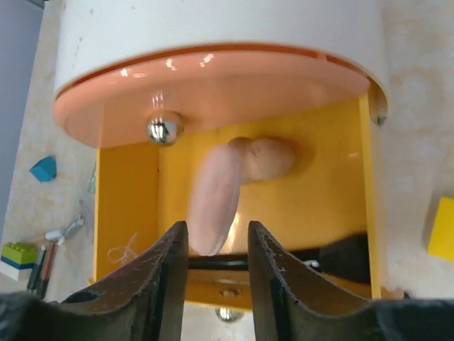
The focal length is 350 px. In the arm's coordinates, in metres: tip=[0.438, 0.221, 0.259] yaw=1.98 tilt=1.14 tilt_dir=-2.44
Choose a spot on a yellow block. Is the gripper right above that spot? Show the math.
Yellow block: pixel (450, 229)
Where the gripper would land: (314, 235)
Error right in the picture ~ 0.090 m
Error up in the picture ~ 0.004 m
Picture right, in the arm's axes = (cos(yaw), sin(yaw)) = (cos(1.98), sin(1.98)) = (-0.398, 0.917)
Picture up, in the arm's axes = (-sin(yaw), cos(yaw)) = (-0.917, -0.398)
Move = error right * picture right + error up * picture up = 0.090 * (-0.398, 0.917) + 0.004 * (-0.917, -0.398) = (-0.039, 0.081) m
New position = tip + move = (0.438, 0.221) + (-0.039, 0.081) = (0.399, 0.302) m
Length of the move = sqrt((-0.039)**2 + 0.081**2) = 0.090 m
Lined up (within 0.02 m)? 0.090 >= 0.02, so no
